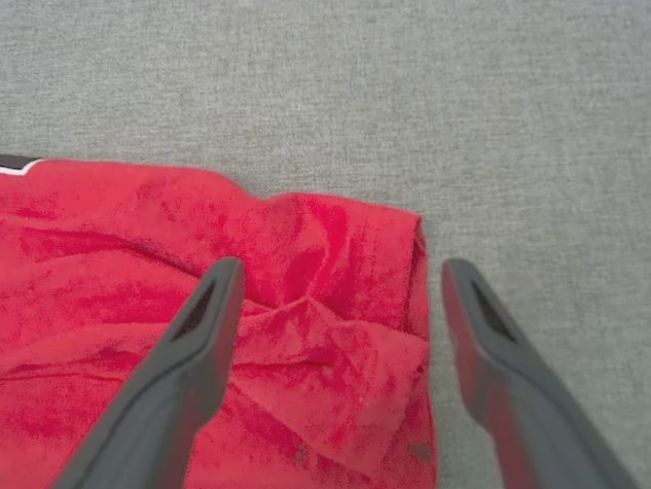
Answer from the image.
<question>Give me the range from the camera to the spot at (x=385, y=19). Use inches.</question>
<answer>7.9</answer>
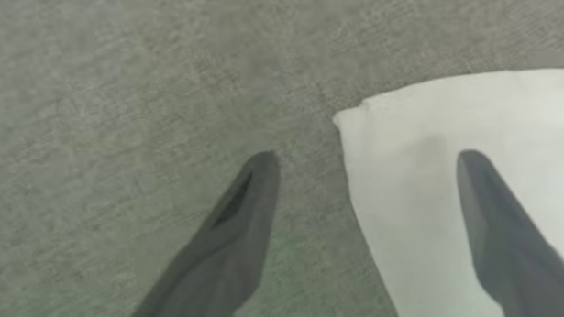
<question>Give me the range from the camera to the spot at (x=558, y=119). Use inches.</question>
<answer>4.6</answer>
